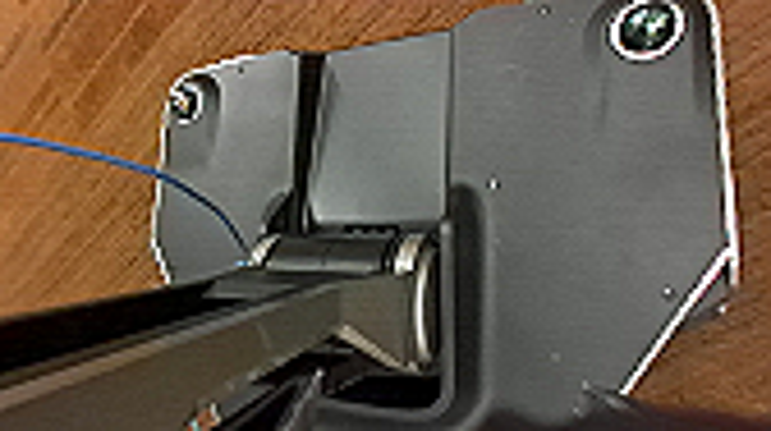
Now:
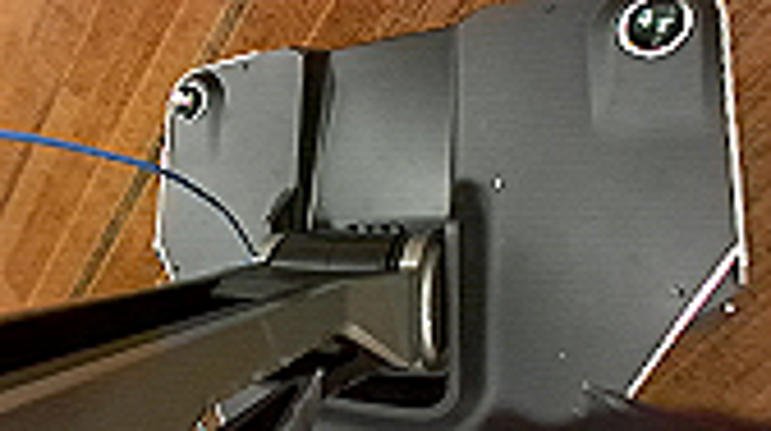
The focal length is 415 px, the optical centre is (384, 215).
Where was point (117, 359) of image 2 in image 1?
on the gripper
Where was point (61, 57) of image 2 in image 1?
out of view
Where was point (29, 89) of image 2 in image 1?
out of view
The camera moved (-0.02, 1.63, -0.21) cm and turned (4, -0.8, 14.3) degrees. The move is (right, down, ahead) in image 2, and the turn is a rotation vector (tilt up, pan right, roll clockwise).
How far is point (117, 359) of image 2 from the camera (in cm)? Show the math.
Same point in image 1: it moves with the camera, so can't triangulate
Estimated depth ≈ 13.7 cm
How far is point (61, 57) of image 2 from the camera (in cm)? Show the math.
Same point in image 1: out of view, so can't triangulate
Estimated depth ≈ 106.6 cm
